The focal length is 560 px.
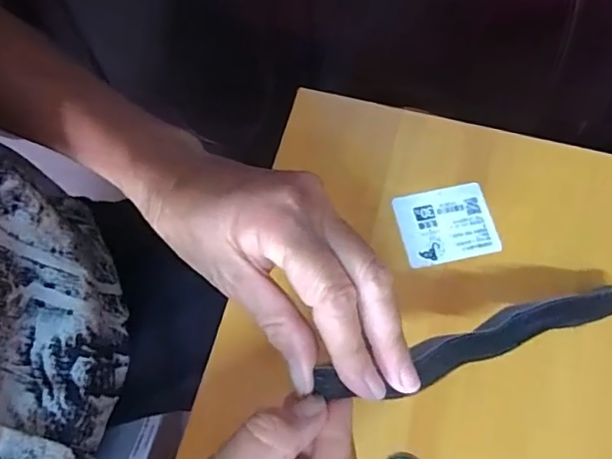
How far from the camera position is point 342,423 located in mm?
222

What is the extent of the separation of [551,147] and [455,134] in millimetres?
65

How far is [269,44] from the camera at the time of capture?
1.825 feet

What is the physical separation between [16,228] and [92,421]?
0.122 metres

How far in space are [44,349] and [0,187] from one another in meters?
0.091

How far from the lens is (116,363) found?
351mm

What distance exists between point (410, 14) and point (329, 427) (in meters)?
0.398

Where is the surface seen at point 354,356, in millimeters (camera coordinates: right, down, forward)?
(19, 50, 217)

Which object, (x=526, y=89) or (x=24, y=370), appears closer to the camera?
(x=24, y=370)

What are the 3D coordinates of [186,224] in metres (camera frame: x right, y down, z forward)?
(-0.051, -0.002, 0.239)

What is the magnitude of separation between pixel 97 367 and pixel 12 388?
0.054 meters

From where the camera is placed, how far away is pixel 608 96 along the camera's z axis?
0.497m

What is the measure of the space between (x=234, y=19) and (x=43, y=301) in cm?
35.7

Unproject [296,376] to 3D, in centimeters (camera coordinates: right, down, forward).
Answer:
(-0.4, 6.1, 23.1)

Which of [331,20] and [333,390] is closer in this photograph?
[333,390]

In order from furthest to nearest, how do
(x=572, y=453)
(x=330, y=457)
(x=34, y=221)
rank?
1. (x=572, y=453)
2. (x=34, y=221)
3. (x=330, y=457)

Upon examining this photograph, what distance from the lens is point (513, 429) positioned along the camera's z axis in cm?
36.8

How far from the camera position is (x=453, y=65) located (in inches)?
20.50

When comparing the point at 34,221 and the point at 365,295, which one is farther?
the point at 34,221

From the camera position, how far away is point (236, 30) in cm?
55.1

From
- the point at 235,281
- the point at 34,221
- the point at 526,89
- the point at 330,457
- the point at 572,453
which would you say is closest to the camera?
the point at 330,457

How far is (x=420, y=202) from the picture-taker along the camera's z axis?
36.5cm

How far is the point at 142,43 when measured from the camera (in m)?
0.570
